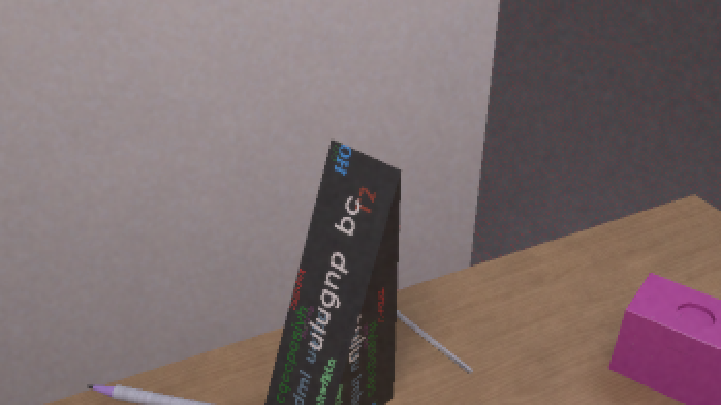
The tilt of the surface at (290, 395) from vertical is 23°.
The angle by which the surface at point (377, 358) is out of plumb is 0°.
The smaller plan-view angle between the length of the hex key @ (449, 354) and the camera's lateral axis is 51°.
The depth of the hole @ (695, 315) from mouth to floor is 0.3 cm.
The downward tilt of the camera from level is 33°.
